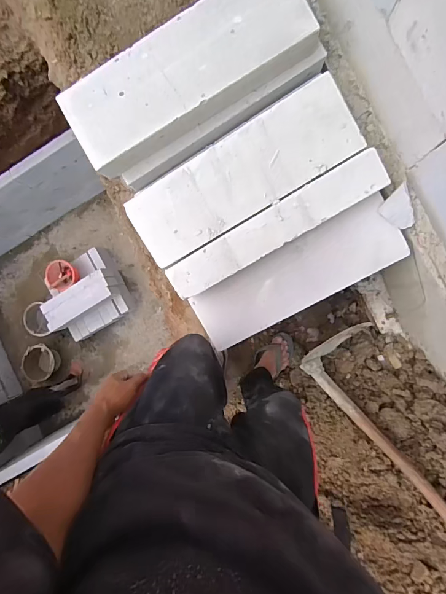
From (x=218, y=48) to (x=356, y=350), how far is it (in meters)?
0.955

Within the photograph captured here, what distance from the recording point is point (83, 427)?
488 mm

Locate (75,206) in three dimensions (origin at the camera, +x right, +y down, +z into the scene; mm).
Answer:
(-1128, -696, 2628)

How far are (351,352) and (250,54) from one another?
91.4 cm

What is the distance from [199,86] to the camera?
766mm

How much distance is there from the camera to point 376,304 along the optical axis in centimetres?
118.1

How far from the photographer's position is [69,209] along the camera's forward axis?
2.590 m

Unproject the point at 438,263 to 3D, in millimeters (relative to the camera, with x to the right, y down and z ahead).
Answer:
(532, -83, 886)

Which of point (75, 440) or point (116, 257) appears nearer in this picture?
point (75, 440)

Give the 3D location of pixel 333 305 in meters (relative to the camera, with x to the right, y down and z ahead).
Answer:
(0.410, 0.030, 1.332)

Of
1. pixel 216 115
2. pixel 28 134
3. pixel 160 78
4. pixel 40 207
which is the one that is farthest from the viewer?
pixel 40 207

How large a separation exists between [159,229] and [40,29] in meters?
1.168

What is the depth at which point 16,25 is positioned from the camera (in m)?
1.393

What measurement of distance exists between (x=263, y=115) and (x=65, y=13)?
102.1 cm

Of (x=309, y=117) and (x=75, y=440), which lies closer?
(x=75, y=440)

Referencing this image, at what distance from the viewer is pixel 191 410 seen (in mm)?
590

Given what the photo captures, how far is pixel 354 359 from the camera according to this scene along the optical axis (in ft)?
3.900

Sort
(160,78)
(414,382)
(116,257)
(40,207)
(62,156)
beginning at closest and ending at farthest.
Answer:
1. (160,78)
2. (414,382)
3. (62,156)
4. (40,207)
5. (116,257)

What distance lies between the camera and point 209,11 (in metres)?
0.735

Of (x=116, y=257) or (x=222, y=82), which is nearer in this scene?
(x=222, y=82)

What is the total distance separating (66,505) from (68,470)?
1.73 inches

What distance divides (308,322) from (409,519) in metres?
0.614

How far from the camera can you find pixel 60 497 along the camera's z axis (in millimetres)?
378
